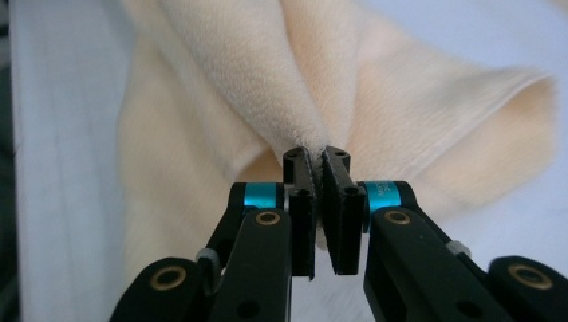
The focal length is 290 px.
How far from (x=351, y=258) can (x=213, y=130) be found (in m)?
0.111

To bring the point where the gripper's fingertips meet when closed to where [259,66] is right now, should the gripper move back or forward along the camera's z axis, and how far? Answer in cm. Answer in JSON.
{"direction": "forward", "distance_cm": 3.4}

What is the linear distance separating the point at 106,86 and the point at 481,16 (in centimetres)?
34.8

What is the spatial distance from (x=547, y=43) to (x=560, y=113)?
0.084 metres

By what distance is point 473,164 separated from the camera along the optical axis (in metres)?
0.208

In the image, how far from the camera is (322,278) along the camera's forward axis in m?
0.172

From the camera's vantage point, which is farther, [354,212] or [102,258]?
[102,258]

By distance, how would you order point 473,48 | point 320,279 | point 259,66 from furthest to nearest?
point 473,48 → point 320,279 → point 259,66

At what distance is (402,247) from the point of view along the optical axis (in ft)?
0.201

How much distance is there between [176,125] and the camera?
192 mm

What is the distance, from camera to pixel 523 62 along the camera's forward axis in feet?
0.850

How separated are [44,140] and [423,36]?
0.323 metres

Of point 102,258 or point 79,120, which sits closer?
point 102,258

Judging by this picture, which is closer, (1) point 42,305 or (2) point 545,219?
(1) point 42,305

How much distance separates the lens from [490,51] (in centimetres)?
26.4

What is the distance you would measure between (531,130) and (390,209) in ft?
0.728

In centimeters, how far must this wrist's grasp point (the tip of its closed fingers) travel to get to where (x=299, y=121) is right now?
3.4

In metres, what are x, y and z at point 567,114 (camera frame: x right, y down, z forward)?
(0.230, -0.038, 0.234)

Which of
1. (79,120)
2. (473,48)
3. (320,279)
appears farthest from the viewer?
(473,48)

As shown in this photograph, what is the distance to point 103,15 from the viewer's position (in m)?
0.276

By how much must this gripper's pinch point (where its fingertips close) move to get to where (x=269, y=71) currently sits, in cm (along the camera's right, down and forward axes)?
(-1.5, -5.3, 3.2)

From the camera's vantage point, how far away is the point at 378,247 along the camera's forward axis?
0.069 m

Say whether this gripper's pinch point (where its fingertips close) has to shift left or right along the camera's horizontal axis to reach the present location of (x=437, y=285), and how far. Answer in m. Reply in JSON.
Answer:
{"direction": "right", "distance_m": 0.018}

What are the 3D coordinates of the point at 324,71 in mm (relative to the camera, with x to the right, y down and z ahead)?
(24, -51, 166)

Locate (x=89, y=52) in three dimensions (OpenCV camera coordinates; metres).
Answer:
(-0.169, -0.095, 0.252)

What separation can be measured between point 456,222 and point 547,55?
20.1 cm

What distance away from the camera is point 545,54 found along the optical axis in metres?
0.265
